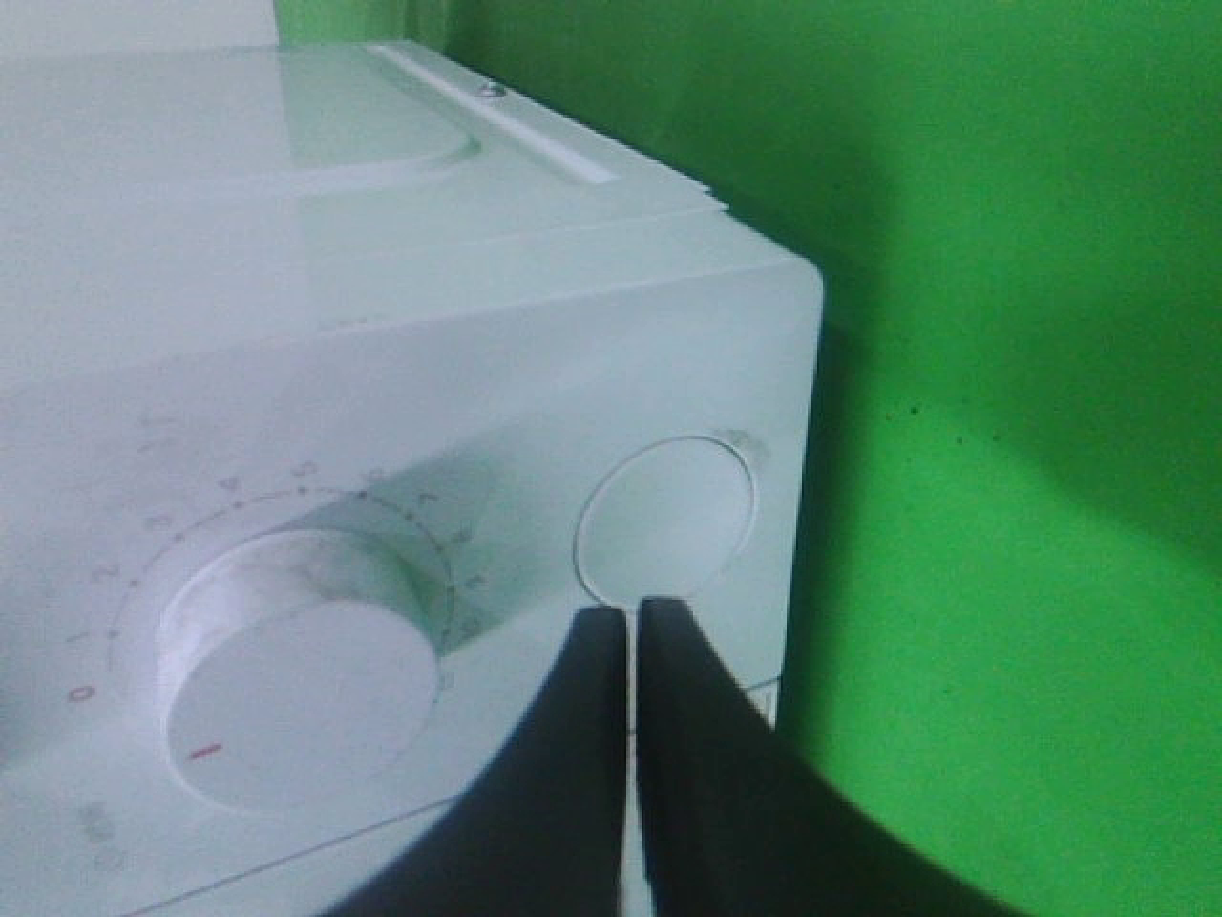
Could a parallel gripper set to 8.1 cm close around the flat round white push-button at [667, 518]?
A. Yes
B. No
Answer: A. Yes
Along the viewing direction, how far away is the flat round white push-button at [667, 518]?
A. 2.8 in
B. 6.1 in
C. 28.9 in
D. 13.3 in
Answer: B. 6.1 in
